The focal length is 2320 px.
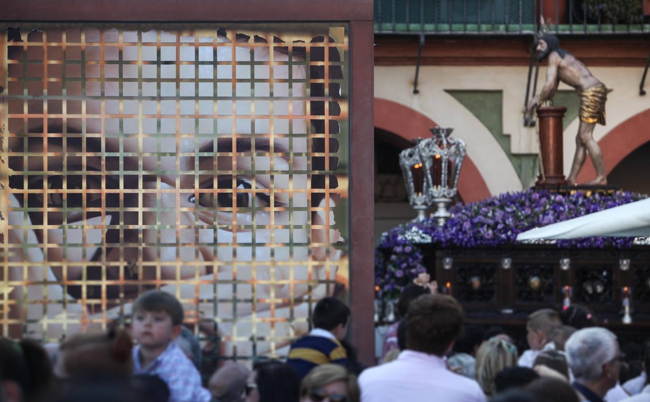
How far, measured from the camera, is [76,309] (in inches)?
497

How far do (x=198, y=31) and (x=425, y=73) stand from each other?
1596 cm

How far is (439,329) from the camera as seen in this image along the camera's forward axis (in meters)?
7.67

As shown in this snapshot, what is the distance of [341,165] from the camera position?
12.7 meters

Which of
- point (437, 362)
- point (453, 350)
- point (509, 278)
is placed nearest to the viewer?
point (437, 362)

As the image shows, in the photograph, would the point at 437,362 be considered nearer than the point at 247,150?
Yes

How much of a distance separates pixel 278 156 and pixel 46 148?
1.27 meters

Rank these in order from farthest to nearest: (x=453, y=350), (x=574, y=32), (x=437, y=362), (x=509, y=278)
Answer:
(x=574, y=32), (x=509, y=278), (x=453, y=350), (x=437, y=362)

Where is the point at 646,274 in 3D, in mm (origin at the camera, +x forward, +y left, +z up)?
(20234, -2800, -644)

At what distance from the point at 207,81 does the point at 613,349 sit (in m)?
5.06

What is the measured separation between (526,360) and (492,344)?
1.81 metres

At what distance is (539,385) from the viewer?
6660 millimetres

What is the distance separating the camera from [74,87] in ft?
42.1

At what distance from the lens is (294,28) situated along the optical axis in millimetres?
12836

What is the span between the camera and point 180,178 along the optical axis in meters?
12.8

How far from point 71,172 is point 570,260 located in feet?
26.8

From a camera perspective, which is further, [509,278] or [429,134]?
[429,134]

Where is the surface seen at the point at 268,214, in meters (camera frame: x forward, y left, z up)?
(12.78, 0.31, -0.07)

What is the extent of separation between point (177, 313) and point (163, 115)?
4.78m

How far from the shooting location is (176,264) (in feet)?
41.8

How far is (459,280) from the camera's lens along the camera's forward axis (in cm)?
1998

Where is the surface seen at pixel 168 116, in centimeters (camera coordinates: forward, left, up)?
(1285, 87, 47)

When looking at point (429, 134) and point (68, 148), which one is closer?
point (68, 148)
